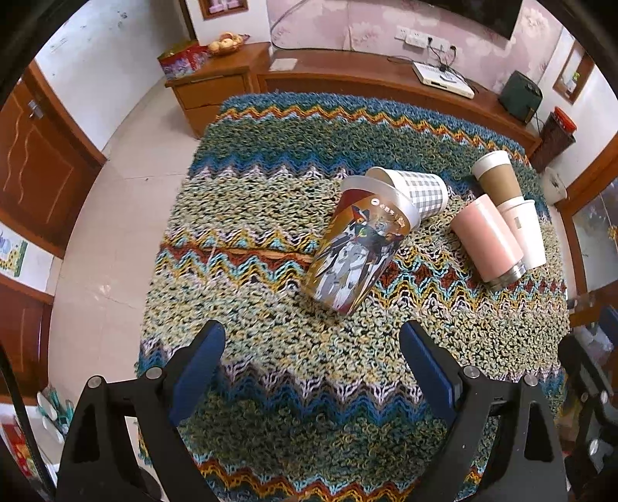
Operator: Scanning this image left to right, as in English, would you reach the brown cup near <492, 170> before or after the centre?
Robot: after
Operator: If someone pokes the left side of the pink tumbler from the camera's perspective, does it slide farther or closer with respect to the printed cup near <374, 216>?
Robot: farther
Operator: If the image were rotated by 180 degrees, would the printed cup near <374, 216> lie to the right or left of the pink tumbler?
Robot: right
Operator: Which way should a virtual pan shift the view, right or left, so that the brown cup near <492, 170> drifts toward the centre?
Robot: right
